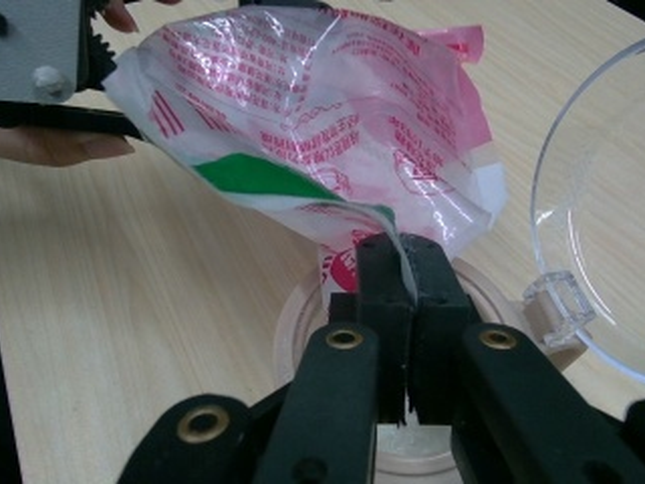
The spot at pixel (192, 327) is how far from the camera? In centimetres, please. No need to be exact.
about 24 centimetres
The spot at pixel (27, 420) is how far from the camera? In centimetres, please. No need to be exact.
about 21 centimetres
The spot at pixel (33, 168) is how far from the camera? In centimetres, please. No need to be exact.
about 31 centimetres
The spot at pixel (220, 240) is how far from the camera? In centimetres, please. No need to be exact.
about 27 centimetres
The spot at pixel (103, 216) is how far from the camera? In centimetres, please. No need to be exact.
about 28 centimetres
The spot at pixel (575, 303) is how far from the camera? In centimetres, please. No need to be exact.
about 13 centimetres
